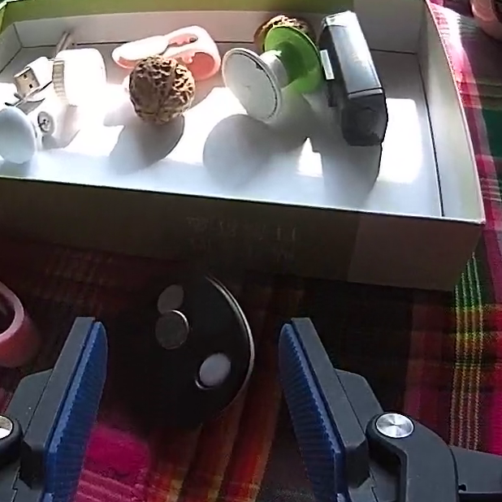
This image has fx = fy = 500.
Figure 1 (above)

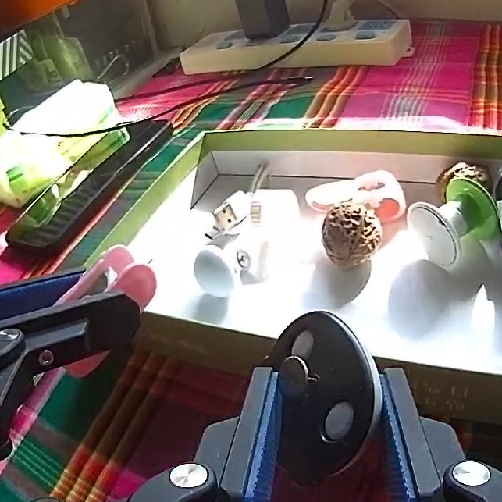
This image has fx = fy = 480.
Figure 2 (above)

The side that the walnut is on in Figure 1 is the left.
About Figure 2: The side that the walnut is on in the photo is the right.
